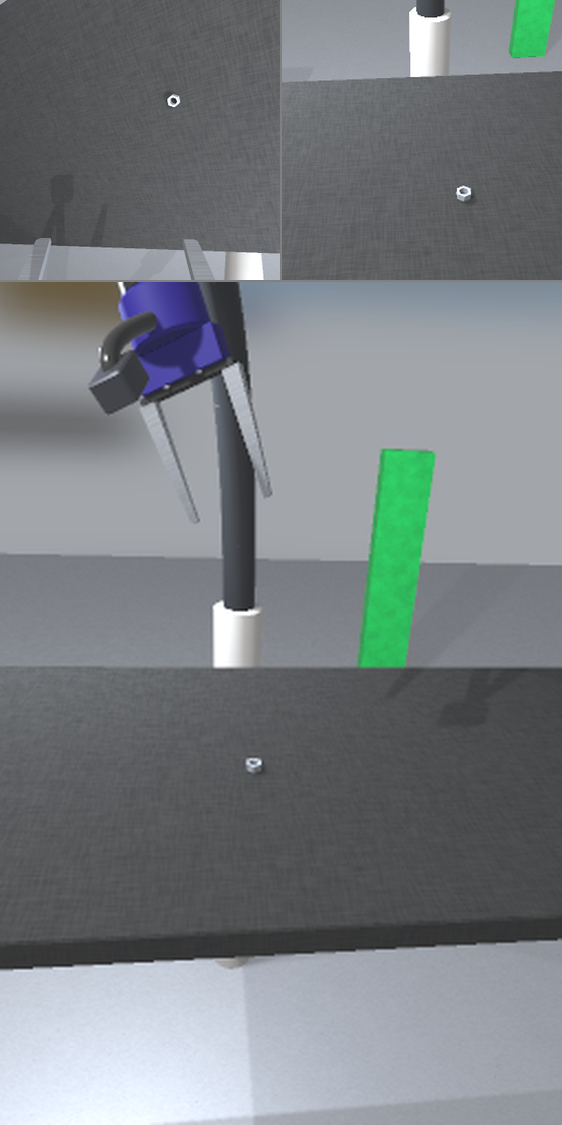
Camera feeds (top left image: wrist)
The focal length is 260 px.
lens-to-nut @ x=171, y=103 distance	38.9 cm
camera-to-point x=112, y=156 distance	47.2 cm
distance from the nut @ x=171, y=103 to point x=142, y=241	30.6 cm
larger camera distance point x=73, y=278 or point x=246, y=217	Point x=73, y=278
